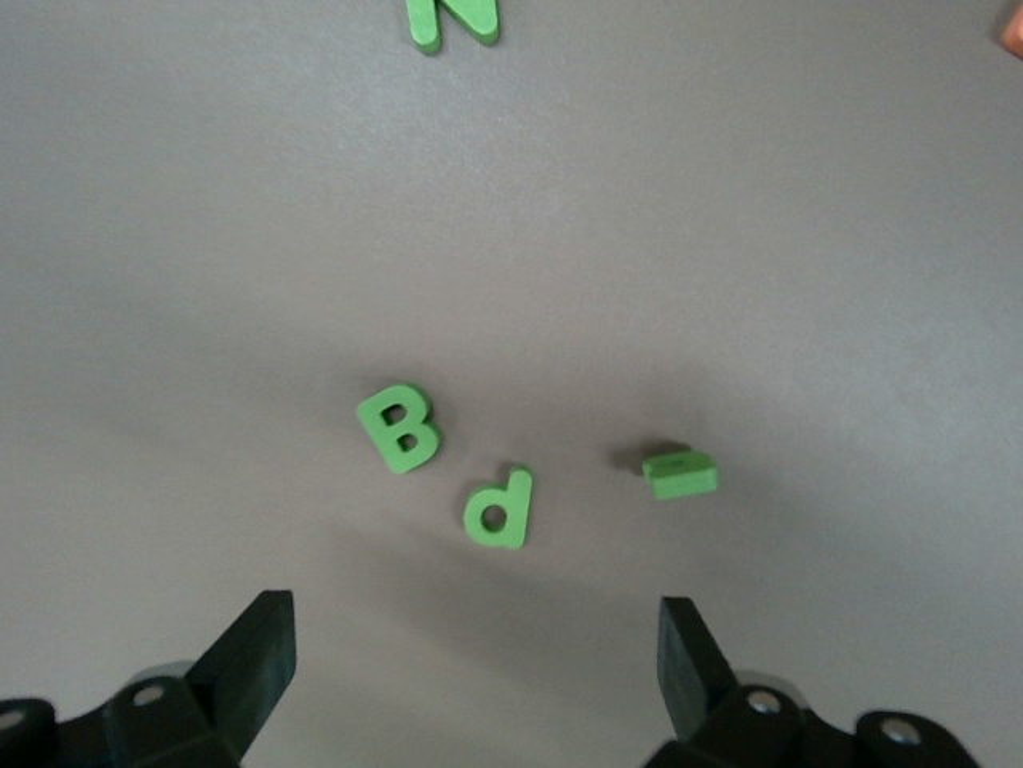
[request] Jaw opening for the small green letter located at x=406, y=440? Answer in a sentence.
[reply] From the image, the width of the small green letter located at x=406, y=440 is estimated at 0.9 in.
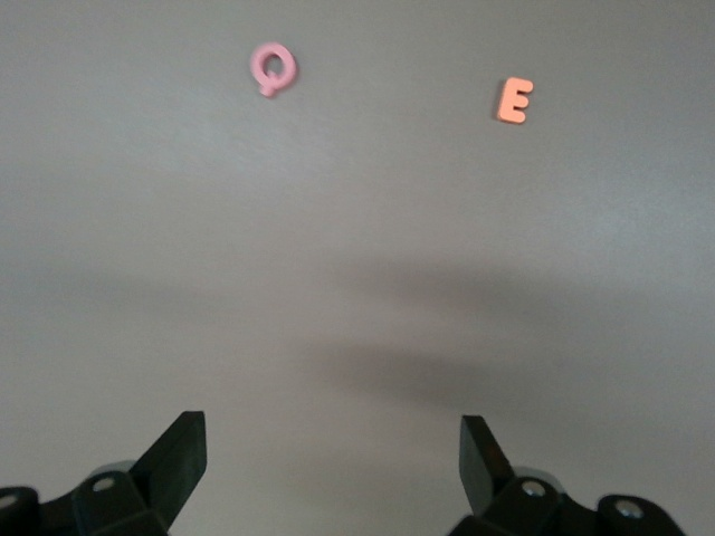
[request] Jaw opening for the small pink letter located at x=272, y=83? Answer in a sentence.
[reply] From the image, the width of the small pink letter located at x=272, y=83 is estimated at 1.3 in.
